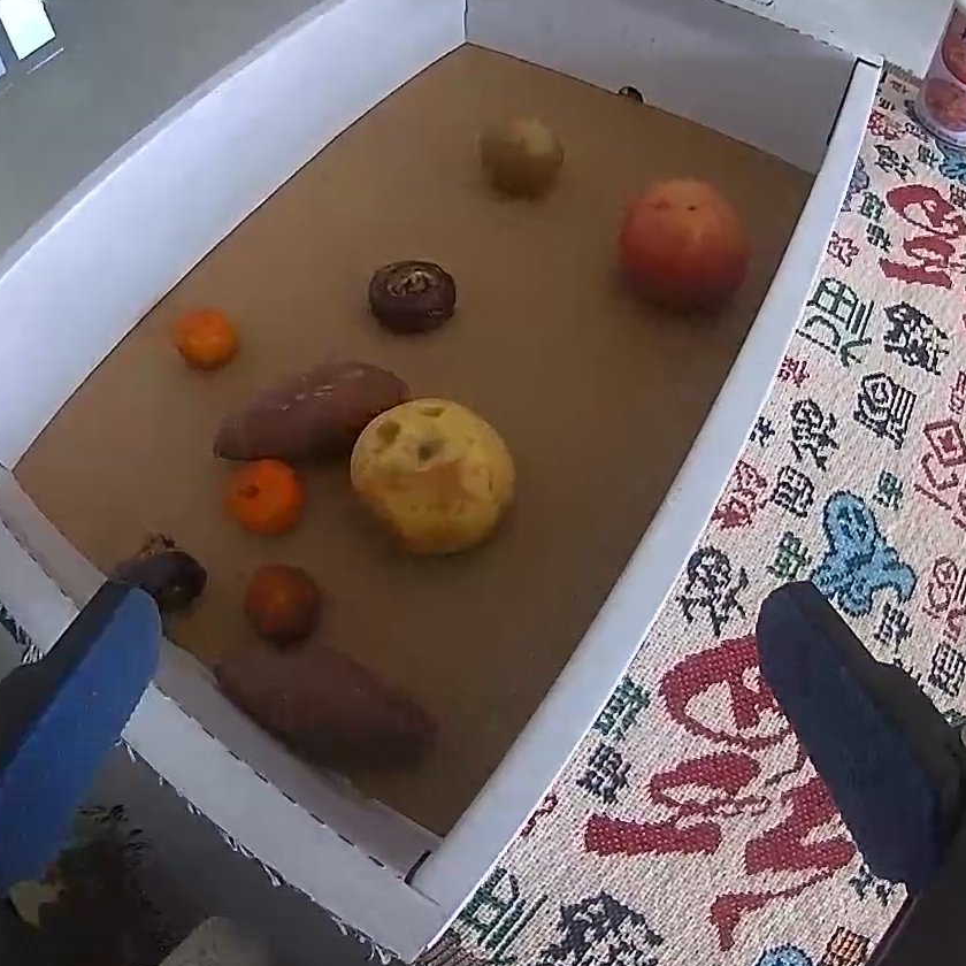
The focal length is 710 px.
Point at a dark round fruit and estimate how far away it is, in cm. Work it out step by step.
Pixel: (412, 294)
Edges: (368, 297), (457, 297)
Span in pixels = 457 - 368 = 89 px
Real span ≈ 4.2 cm
Depth = focal length * real span / span in pixels = 710 * 4.2 / 89 = 33.5 cm
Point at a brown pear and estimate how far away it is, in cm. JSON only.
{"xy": [521, 156], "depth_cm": 37.7}
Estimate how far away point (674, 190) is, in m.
0.315
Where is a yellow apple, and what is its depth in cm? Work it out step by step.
Pixel: (432, 475)
Edges: (377, 417), (494, 534)
Span in pixels = sqrt((494 - 377)^2 + (534 - 417)^2) = 165 px
Real span ≈ 6.0 cm
Depth = focal length * real span / span in pixels = 710 * 6.0 / 165 = 25.8 cm
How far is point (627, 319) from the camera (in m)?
0.349
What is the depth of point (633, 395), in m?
0.324
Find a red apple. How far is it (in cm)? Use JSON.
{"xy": [682, 243], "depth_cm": 30.8}
